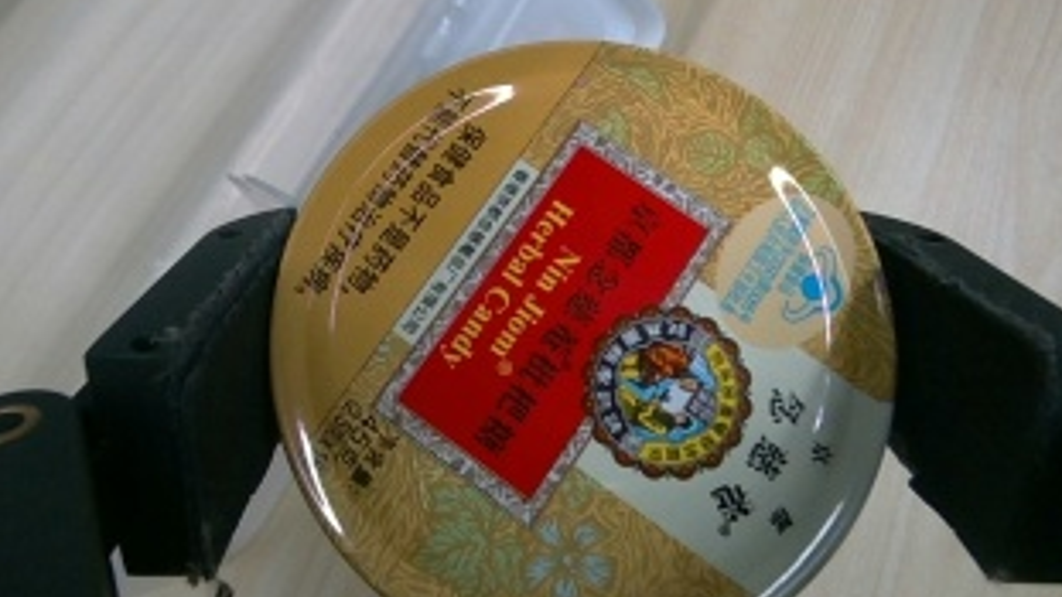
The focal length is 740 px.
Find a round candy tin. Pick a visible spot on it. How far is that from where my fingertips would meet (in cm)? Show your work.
Where the fingertips would meet: pixel (565, 257), depth ≈ 11.4 cm
Round candy tin: pixel (585, 336), depth ≈ 7.7 cm
Ahead = object depth - fingertip depth = 7.7 - 11.4 = -3.7 cm
Right of the fingertips ≈ -0.1 cm
Down from the fingertips ≈ 0.6 cm
Distance = sqrt(ahead^2 + right^2 + down^2) = sqrt((-3.7)^2 + (-0.1)^2 + 0.6^2) = 3.7 cm
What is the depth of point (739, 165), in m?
0.080
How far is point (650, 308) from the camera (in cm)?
7.7
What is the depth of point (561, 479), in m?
0.074
